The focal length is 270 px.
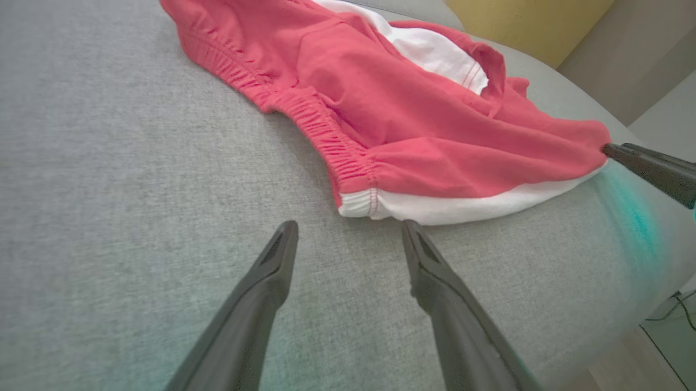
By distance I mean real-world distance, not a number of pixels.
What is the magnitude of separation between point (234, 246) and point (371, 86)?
11.1cm

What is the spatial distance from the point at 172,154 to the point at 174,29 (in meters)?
0.118

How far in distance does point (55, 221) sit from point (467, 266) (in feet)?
0.620

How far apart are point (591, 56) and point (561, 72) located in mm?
80

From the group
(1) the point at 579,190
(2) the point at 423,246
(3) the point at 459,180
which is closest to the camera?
(2) the point at 423,246

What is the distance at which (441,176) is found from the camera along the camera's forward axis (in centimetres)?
13.9

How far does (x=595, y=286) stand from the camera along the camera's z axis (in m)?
0.185

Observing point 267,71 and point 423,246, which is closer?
point 423,246

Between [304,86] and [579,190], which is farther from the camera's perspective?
[579,190]

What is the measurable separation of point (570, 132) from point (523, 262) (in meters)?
0.144

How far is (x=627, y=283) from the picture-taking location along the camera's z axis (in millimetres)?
204

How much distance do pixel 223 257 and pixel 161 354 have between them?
3.9 cm

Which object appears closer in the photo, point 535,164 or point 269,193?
point 269,193

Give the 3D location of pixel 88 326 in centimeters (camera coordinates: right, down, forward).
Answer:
(-8.7, 4.0, 8.5)

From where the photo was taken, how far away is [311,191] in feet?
0.457

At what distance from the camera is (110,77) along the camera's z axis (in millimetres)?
138

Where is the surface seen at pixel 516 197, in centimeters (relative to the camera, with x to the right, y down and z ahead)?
(11.4, -0.7, 17.9)

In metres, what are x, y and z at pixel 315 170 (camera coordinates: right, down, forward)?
(-0.018, -0.021, 0.147)

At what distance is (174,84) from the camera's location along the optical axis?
0.487ft

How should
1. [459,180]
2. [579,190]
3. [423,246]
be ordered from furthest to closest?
[579,190]
[459,180]
[423,246]

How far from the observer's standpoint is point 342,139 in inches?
5.27

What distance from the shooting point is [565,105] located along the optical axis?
0.348 m

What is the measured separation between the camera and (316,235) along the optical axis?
12.8cm
